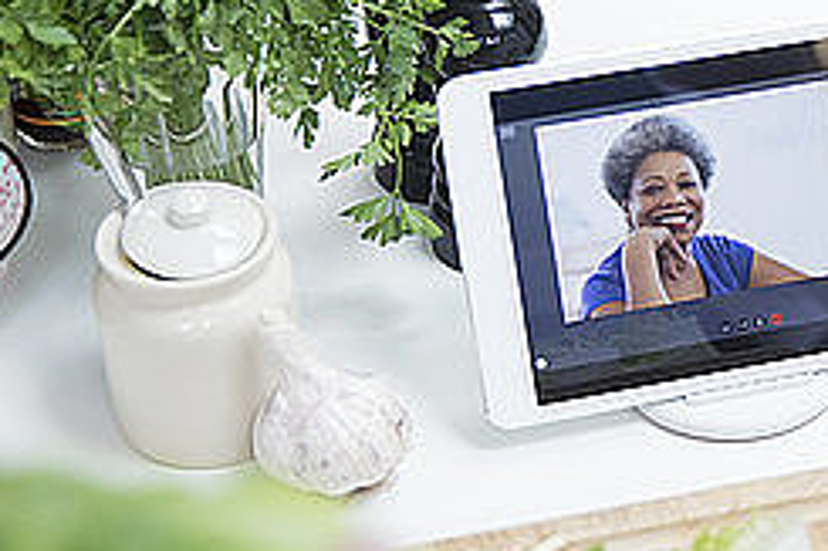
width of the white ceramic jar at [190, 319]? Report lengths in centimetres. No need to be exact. 8
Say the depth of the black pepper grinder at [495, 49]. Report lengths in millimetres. 1552
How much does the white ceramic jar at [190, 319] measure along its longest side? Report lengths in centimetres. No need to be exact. 12
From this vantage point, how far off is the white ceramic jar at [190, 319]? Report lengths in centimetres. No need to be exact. 140
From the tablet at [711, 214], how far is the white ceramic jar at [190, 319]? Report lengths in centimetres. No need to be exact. 24
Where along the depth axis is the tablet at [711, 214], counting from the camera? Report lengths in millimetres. 1449
